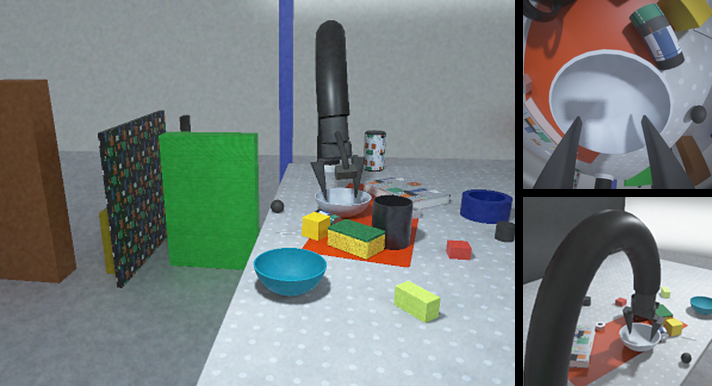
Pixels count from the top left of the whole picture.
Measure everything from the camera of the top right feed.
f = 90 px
how far do the fingers have to go forward to get to the book
Measure in cm.
=> 1.3 cm
How far does the battery sit to either side of the jaws? Measure in cm.
=> Right: 3.9 cm
Please estimate the fingertips' distance from the bowl. Measure in cm.
=> 3.1 cm
